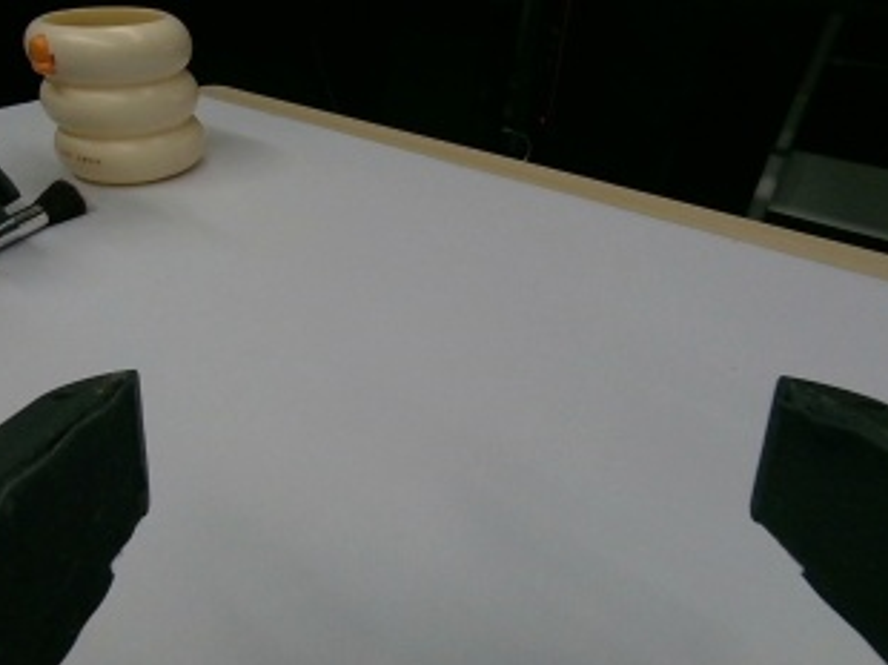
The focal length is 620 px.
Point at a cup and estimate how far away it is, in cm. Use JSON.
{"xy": [110, 53], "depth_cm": 38.2}
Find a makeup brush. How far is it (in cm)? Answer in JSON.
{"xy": [58, 207], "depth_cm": 38.9}
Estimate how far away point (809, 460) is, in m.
0.08
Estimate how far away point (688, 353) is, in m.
0.29
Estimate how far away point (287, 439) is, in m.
0.24
